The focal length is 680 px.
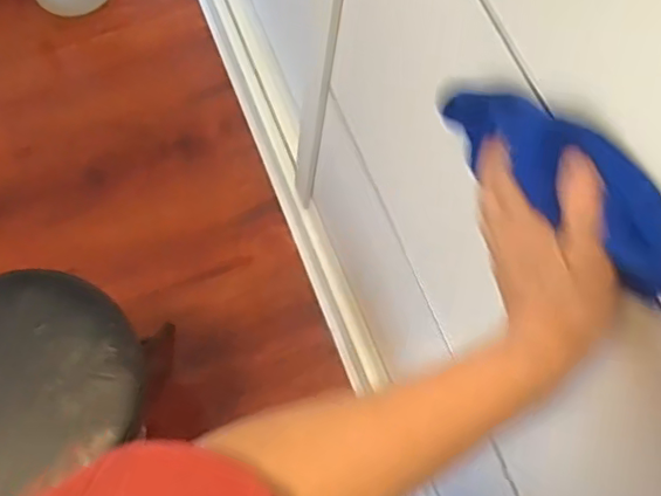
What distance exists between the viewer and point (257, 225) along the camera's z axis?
1397mm

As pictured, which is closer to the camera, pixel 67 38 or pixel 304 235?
pixel 304 235

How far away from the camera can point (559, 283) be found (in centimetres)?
38.7

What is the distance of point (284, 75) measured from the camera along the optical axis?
4.405 feet

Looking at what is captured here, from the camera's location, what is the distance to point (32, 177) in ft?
4.750

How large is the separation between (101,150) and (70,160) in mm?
72

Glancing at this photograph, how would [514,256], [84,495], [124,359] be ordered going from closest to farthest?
[84,495], [514,256], [124,359]

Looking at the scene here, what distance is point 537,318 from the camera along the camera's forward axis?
0.386 metres

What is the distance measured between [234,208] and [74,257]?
0.372 metres

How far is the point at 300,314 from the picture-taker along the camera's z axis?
52.31 inches

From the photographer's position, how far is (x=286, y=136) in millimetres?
1322

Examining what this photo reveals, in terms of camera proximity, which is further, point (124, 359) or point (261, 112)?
point (261, 112)

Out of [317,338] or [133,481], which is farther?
[317,338]

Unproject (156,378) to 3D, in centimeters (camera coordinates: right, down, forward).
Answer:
(-31.2, 23.3, 119.4)

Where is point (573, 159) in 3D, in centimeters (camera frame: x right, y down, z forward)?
(13.5, -5.0, 39.1)

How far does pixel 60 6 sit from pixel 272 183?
2.112 feet

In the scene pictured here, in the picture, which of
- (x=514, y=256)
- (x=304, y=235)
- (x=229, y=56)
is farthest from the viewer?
(x=229, y=56)

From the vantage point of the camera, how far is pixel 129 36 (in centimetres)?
153.4

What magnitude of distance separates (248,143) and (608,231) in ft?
3.643

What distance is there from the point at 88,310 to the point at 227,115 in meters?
0.717

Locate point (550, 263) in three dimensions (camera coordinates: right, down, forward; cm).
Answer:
(12.2, 0.8, 39.5)

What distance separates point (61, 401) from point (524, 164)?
62.8cm

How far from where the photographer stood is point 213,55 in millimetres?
1492
